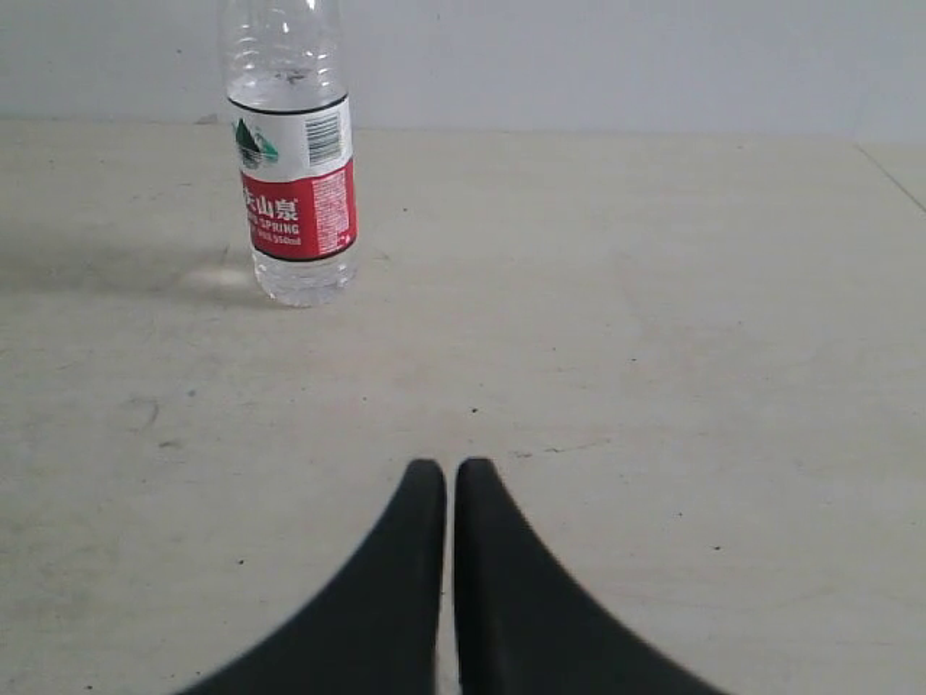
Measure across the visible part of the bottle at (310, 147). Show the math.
Physical span ≈ 6.2 cm
Edge pixels: (238, 156), (352, 143)
Apparent span = √((352 − 238)² + (156 − 143)²) = 115 px
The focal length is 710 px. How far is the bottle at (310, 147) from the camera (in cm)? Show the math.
Depth = focal length × physical span / apparent span = 710 × 6.2 / 115 = 38.3 cm
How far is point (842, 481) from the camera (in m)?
0.338
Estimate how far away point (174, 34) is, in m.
0.614
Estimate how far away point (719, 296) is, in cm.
45.8
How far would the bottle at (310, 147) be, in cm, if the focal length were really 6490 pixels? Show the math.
Depth = focal length × physical span / apparent span = 6490 × 6.2 / 115 = 349.9 cm
